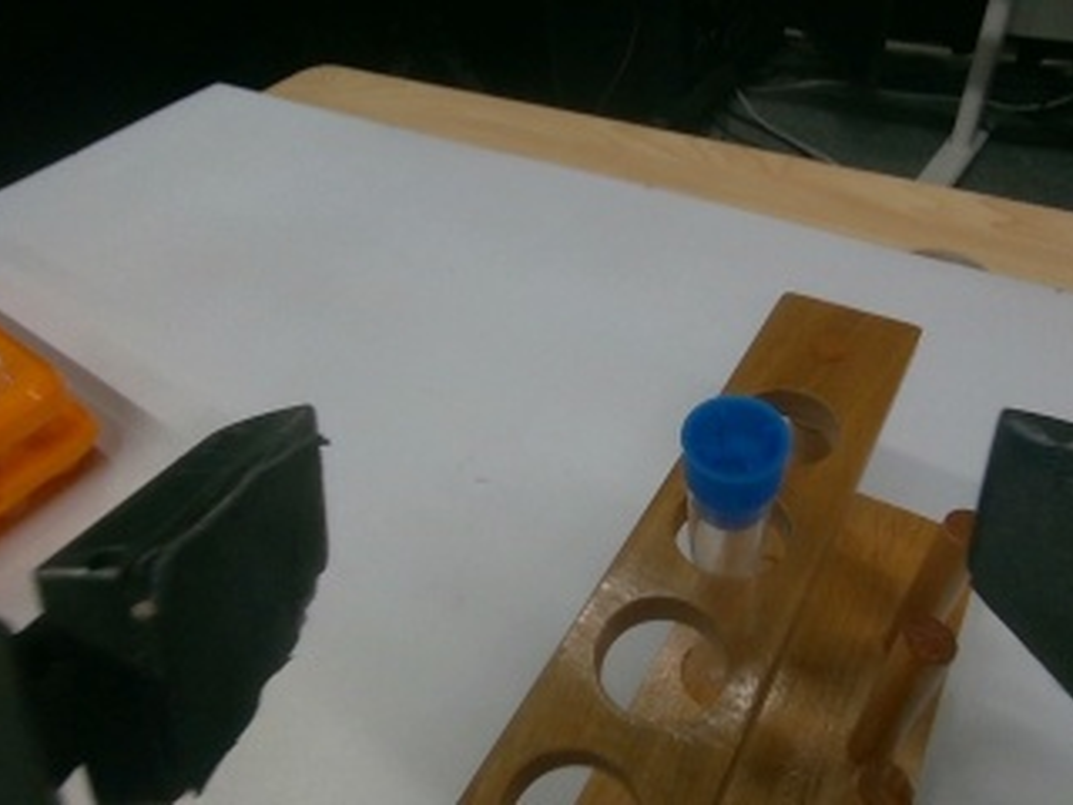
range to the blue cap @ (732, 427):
114 millimeters
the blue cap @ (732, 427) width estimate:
15 millimeters
